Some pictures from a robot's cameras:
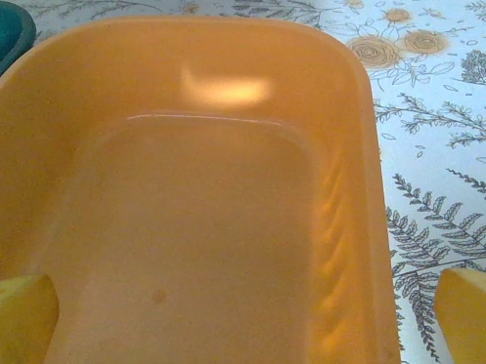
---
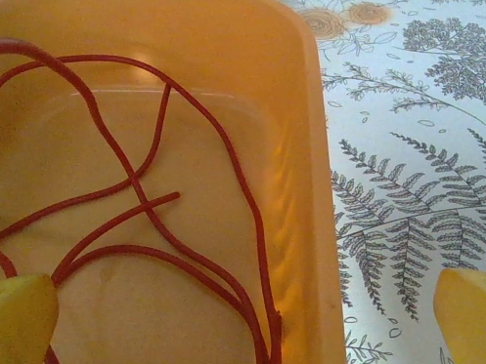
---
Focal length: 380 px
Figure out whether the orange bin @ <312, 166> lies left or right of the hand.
Right.
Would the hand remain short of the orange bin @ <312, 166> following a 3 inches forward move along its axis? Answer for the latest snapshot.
No.
